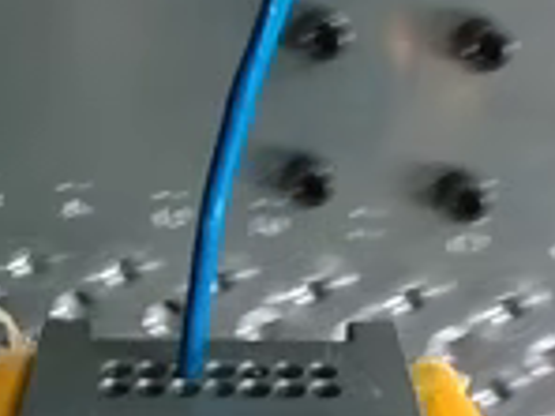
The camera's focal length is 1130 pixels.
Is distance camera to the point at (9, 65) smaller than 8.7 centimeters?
no

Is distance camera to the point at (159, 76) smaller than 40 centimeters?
yes

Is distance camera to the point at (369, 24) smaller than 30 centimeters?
yes

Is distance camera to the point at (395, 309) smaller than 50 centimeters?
yes

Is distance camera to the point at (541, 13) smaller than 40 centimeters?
yes

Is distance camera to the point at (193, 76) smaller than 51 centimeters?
yes

